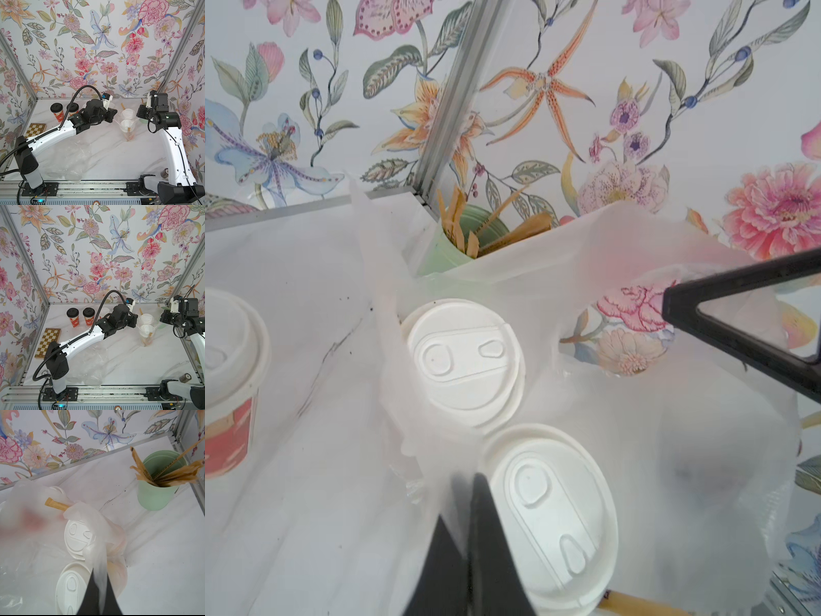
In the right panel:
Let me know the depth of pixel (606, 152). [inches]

20.0 in

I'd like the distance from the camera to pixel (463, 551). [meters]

0.069 m

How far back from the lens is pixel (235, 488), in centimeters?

28.6 cm

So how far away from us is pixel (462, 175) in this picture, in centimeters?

64.6 cm

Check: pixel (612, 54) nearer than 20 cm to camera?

no

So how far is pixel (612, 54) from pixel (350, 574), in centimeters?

62.6 cm

